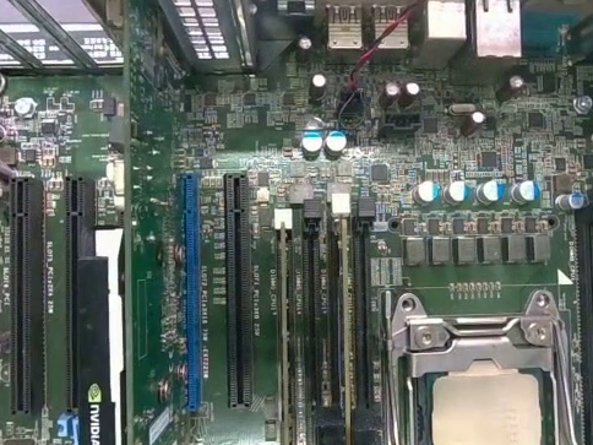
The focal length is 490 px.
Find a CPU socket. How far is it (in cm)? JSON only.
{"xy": [487, 407], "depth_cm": 18.9}
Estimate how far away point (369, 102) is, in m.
0.198
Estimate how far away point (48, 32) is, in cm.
16.1
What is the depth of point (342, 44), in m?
0.183
